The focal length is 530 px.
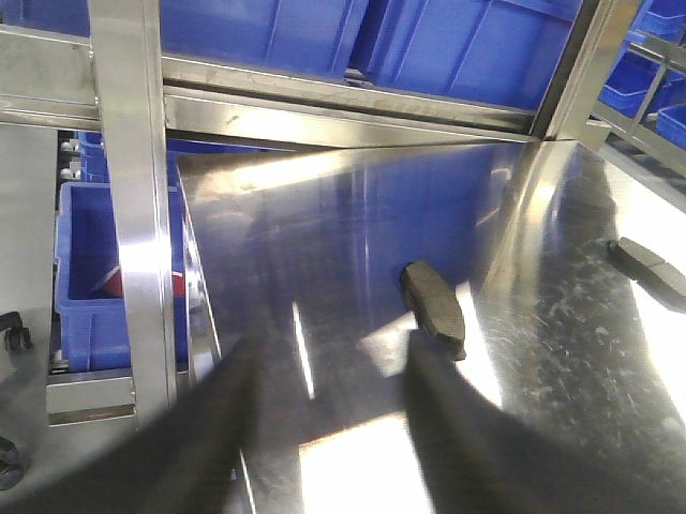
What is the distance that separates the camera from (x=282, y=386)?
1.188 feet

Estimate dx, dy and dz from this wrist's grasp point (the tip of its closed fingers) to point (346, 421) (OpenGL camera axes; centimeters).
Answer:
(1.2, -9.6, -23.1)

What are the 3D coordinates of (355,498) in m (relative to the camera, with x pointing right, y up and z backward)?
(0.016, -0.157, -0.313)

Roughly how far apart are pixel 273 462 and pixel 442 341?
17.5 centimetres

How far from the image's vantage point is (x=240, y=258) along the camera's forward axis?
0.486 meters

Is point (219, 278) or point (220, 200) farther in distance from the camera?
point (220, 200)

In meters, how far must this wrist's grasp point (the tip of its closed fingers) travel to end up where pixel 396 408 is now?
0.265

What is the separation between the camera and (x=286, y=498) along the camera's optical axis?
303 mm

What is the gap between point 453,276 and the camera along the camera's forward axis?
1.672ft

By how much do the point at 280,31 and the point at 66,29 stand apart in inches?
10.24

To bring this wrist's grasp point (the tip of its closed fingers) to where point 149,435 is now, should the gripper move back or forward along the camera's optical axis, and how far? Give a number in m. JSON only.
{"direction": "back", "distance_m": 0.044}

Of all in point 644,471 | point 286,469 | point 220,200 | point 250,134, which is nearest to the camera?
point 286,469

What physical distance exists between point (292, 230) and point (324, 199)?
7.3 cm

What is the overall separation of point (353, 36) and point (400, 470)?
1.981 ft

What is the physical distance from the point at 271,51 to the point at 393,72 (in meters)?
0.176

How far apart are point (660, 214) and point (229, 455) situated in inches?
29.39

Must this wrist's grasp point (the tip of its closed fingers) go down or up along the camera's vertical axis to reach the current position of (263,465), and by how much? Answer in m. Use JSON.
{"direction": "down", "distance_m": 0.109}

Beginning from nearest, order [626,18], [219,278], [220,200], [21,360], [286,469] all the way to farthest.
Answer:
[286,469] → [219,278] → [220,200] → [626,18] → [21,360]

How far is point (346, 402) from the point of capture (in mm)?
363

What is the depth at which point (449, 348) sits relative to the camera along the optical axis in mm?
429

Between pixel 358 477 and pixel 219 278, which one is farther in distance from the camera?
pixel 219 278

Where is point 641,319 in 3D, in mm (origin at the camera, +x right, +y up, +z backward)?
(291, -82, -495)

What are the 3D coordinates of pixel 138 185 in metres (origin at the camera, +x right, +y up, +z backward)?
(-0.218, 0.053, -0.611)

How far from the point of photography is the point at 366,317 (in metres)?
0.446

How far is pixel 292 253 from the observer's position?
0.504m

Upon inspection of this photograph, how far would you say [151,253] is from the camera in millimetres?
673

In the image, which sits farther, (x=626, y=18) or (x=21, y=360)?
(x=21, y=360)
